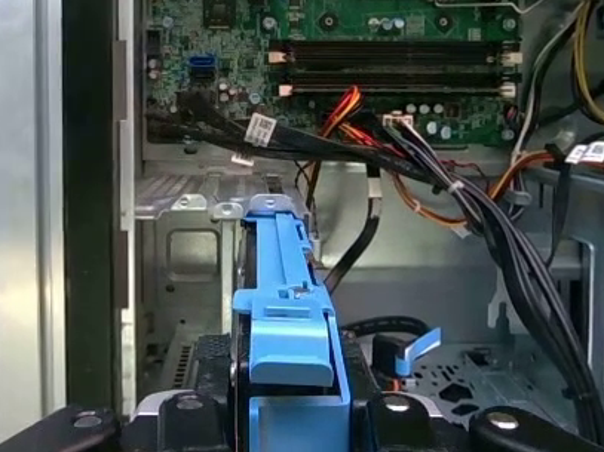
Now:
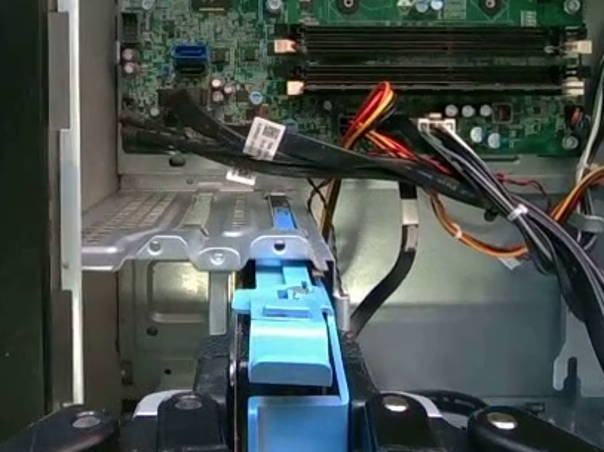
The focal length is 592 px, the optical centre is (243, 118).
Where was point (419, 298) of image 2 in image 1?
[385, 262]
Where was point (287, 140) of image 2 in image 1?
[278, 130]
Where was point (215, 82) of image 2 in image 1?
[222, 85]
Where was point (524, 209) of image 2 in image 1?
[460, 184]
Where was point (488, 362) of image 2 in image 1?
[445, 314]
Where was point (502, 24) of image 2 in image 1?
[453, 39]
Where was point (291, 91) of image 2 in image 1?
[282, 93]
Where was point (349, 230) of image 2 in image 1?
[329, 206]
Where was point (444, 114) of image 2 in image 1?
[404, 112]
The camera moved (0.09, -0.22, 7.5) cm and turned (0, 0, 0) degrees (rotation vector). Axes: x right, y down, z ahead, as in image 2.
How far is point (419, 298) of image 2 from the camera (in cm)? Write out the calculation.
Same point in image 1: (385, 262)
Lens distortion: small
With the camera's turn undone = (385, 262) rotated by (0, 0, 0) degrees = (385, 262)
Parallax in y = 262 - 298 = -36 px
Pixels from centre = 262 - 118 = 144 px
Depth = (focal length * move down - pixels from centre * move ahead) / parallax = (592 * (-0.22) - 144 * 7.5) / (-36) = (-130.24 - 1080) / (-36) = -1210.24 / (-36) = 33.6 cm
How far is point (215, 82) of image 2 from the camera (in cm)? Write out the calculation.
Same point in image 1: (222, 85)
Lens distortion: small
With the camera's turn undone = (222, 85) rotated by (0, 0, 0) degrees = (222, 85)
Parallax in x = 222 - 215 = 7 px, too small to triangulate
Depth ~ 30.9 cm
